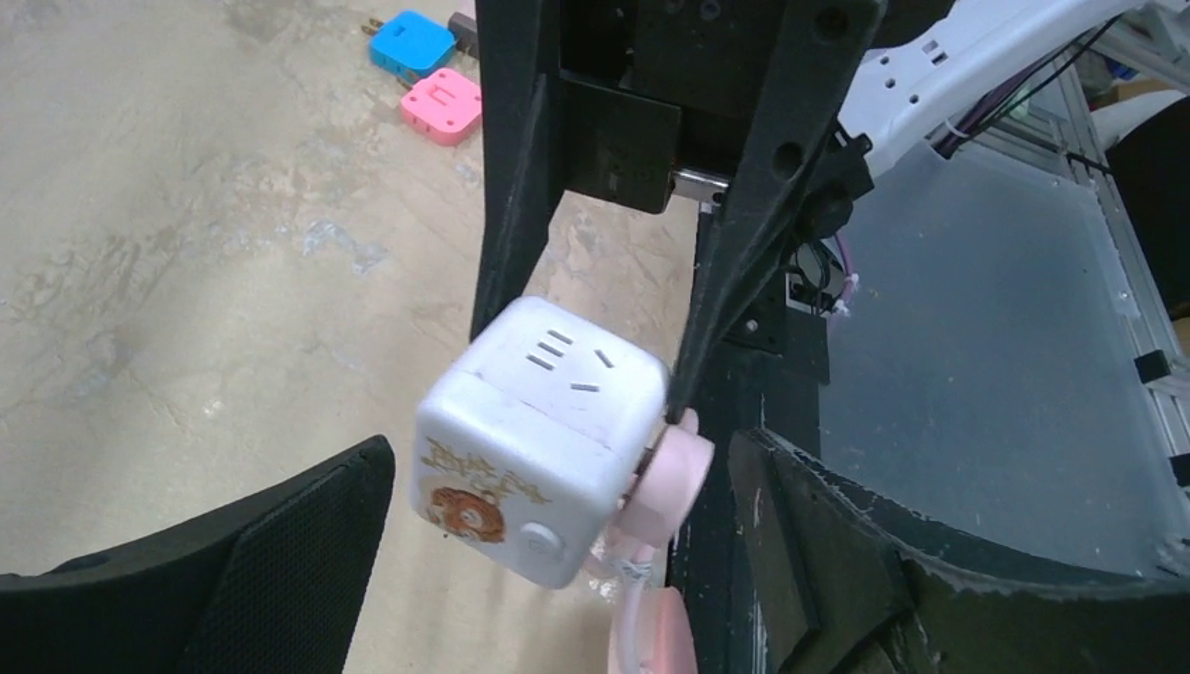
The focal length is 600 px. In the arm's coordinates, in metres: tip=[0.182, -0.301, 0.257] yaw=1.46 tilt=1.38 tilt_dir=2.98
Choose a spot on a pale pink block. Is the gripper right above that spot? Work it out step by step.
Pale pink block: pixel (444, 101)
Going straight down, the gripper lands at: (572, 441)
Gap right in the image ≈ -0.068 m
Gap up in the image ≈ 0.366 m
Image right, in the arm's axes = (cos(yaw), sin(yaw)) = (cos(1.46), sin(1.46)) = (0.111, 0.994)
Image up, in the arm's axes = (-sin(yaw), cos(yaw)) = (-0.994, 0.111)
Move = gap right × image right + gap up × image up = -0.068 × (0.111, 0.994) + 0.366 × (-0.994, 0.111) = (-0.371, -0.027) m
New position = tip + move = (0.182, -0.301) + (-0.371, -0.027) = (-0.189, -0.328) m
Length of the move = √((-0.371)² + (-0.027)²) = 0.372 m
Lined up (within 0.02 m)? 0.372 ≥ 0.02, so no
